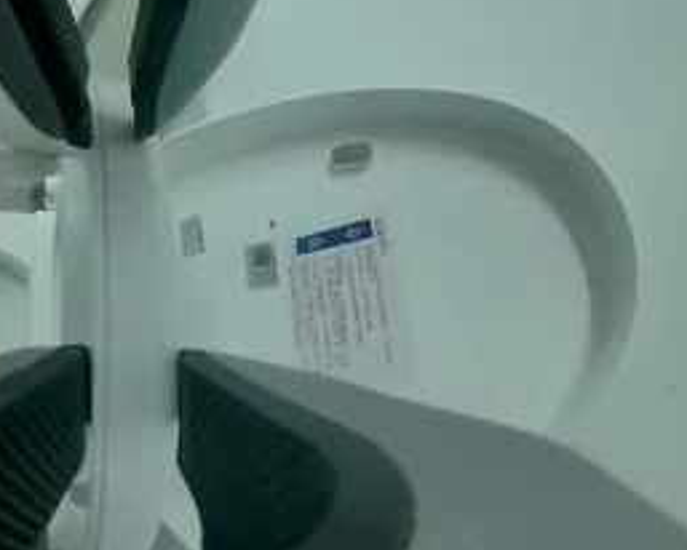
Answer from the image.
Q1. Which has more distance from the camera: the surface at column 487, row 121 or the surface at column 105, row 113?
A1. The surface at column 487, row 121.

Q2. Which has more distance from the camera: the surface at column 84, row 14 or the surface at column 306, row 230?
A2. The surface at column 84, row 14.

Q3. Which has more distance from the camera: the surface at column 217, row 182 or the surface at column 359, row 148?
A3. The surface at column 217, row 182.

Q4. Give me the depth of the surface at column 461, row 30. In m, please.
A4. 0.415 m.

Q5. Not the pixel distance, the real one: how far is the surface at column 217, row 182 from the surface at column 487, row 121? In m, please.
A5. 0.291 m.

